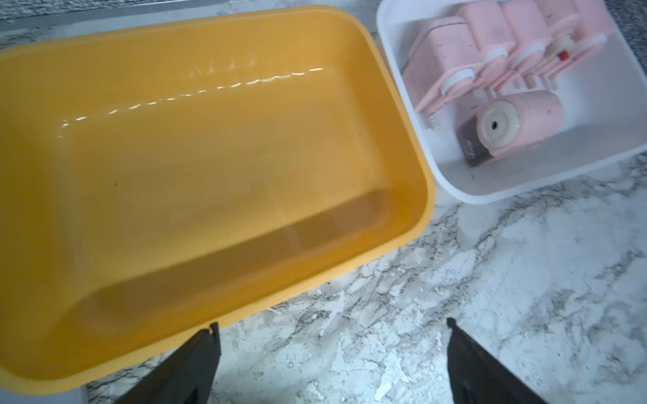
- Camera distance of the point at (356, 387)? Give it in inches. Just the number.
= 9.5
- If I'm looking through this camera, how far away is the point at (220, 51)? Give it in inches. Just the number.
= 9.9
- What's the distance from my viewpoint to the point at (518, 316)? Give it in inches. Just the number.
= 11.2
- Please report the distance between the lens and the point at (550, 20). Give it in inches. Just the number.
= 11.4
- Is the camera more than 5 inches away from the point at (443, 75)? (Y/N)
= Y
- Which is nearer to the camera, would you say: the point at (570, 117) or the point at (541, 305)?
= point at (541, 305)
